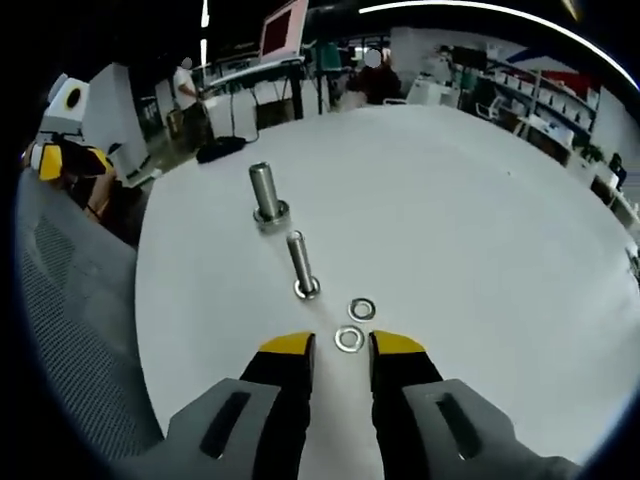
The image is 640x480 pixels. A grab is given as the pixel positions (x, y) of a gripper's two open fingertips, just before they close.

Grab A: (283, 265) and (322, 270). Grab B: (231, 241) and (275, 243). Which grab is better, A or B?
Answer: A

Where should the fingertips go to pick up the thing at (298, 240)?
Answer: [[280, 254], [328, 285]]

